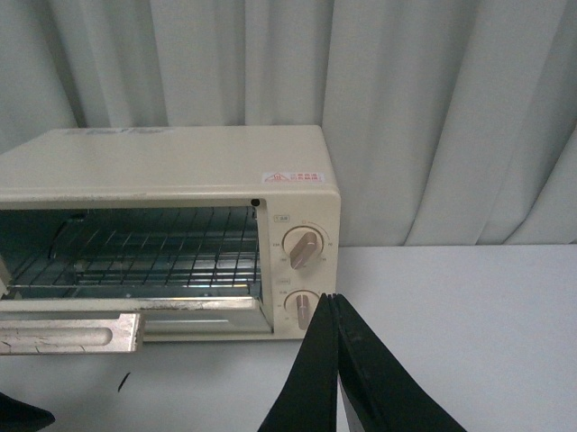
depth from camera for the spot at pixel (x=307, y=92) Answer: About 17.6 inches.
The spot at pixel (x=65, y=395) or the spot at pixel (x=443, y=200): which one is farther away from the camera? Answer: That's the spot at pixel (x=443, y=200).
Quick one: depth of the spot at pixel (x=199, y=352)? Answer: Roughly 16.0 inches from the viewpoint.
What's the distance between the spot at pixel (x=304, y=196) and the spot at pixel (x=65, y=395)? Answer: 12.5 inches
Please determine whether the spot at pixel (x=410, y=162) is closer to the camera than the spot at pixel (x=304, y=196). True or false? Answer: false
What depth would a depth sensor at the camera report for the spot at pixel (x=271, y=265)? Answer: Looks like 13.2 inches.
